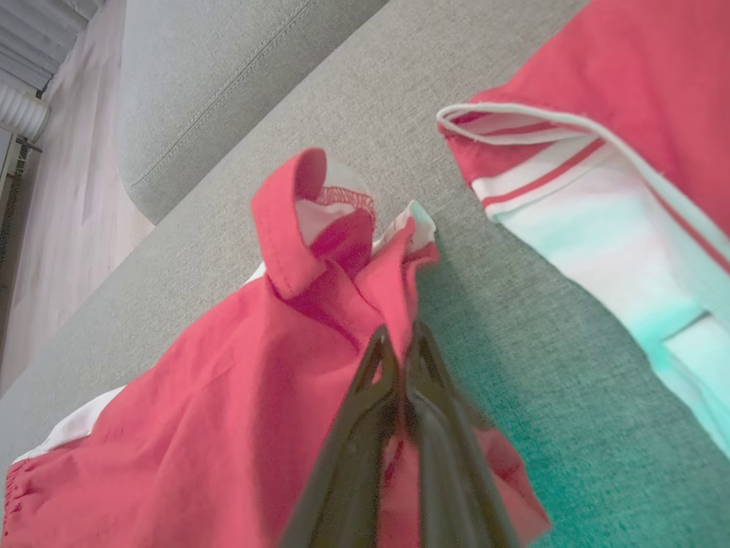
Q1. What distance is there between pixel (167, 288) and pixel (715, 460) in cm?
A1. 28.6 cm

Q2. Distance of pixel (58, 272) from the lens in cm?
A2. 168.5 cm

Q3. how far is pixel (58, 272) from pixel (475, 43) in real life
Measure in cm.
A3. 203.5 cm

Q4. distance from camera to pixel (167, 288) in cm?
A4. 26.1 cm

Q5. Pixel (715, 460) is how far from the camera in cm?
A5. 8.2 cm

Q6. For this image, determine the depth of pixel (51, 291). Measure in cm.
A6. 167.6 cm

Q7. what is distance between pixel (407, 27) and pixel (51, 291)
Measure in cm.
A7. 201.3 cm

Q8. Which is closest to the camera between pixel (475, 43) and pixel (528, 393)?
A8. pixel (528, 393)

